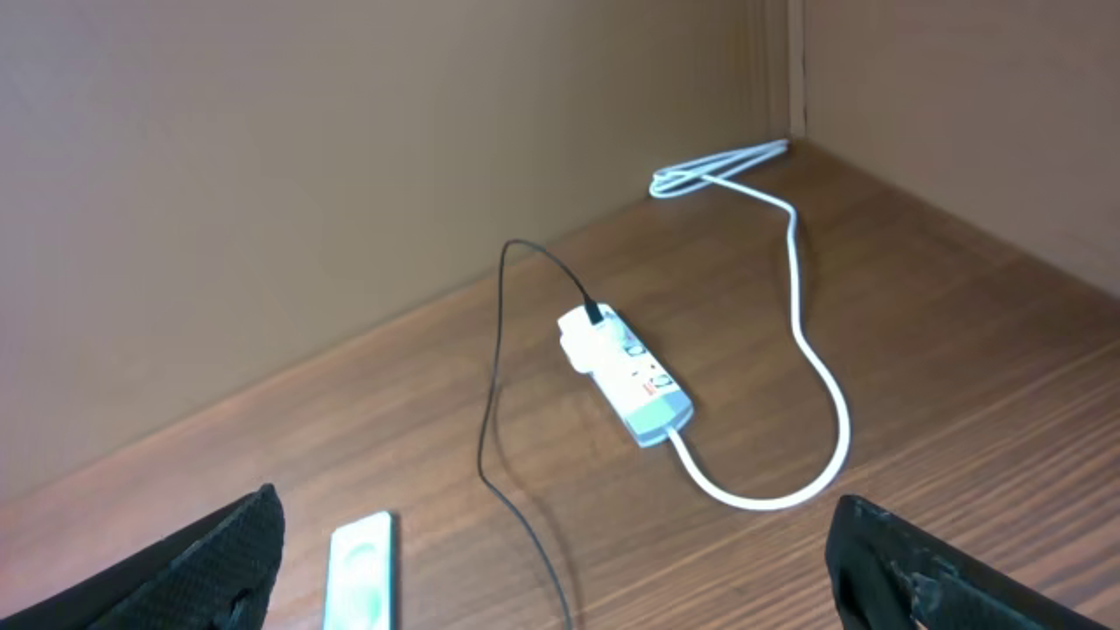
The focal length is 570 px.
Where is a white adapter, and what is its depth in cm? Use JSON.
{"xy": [604, 349], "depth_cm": 60.3}
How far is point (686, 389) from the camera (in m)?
0.588
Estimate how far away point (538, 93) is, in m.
0.725
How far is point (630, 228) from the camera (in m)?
0.822
